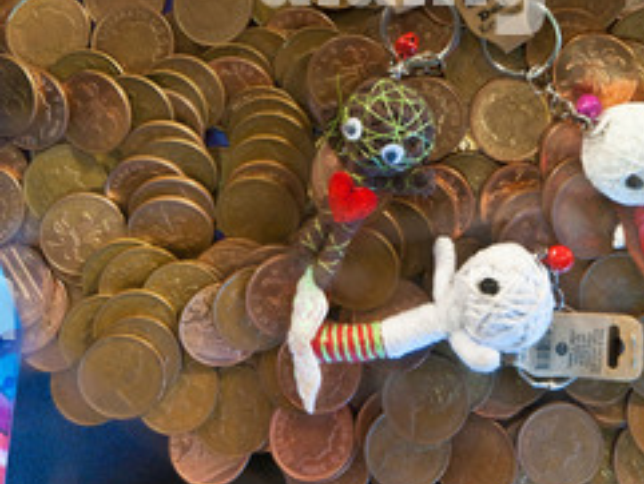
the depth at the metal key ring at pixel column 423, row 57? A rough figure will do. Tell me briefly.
0.51 m.
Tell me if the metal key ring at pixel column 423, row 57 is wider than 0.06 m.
No
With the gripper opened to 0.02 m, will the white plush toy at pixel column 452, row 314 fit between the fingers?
No
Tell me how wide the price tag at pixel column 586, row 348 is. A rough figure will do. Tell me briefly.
Best guess: 0.02 m.
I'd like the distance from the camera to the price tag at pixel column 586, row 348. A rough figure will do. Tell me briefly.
Estimated at 0.51 m.
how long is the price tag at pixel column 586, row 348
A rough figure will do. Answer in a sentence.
I'd guess 0.04 m.
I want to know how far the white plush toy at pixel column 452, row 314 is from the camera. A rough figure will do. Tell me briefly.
0.49 m from the camera.
